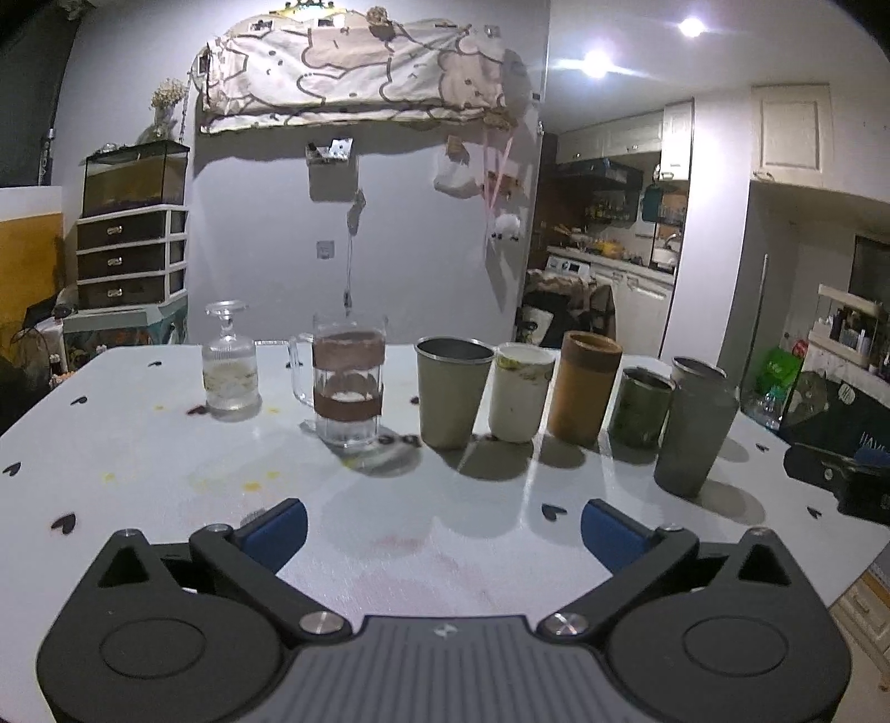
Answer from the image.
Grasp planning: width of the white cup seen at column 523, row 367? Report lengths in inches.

2.3

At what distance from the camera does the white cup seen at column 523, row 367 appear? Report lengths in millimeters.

413

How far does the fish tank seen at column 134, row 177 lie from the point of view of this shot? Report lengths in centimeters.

78.2

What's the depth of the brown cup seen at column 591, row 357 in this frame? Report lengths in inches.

16.9

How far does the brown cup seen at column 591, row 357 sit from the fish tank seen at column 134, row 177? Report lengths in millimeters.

1236

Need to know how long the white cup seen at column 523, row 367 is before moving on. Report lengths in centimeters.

11.0

